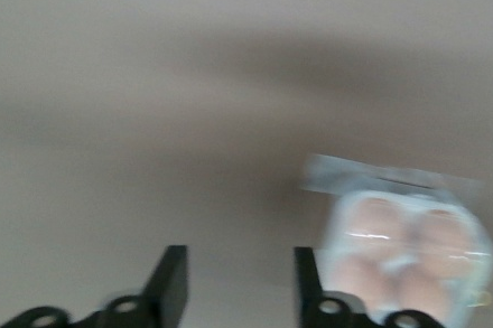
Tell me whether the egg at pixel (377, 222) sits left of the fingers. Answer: no
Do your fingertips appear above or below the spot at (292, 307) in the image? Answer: The fingertips appear above the spot at (292, 307) in the image.
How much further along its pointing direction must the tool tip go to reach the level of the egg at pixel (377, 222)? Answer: I'd say 13.0cm.
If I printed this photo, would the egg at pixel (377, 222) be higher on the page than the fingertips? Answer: Yes.
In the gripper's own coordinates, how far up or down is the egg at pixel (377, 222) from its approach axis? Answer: Move the gripper 2.8cm down.
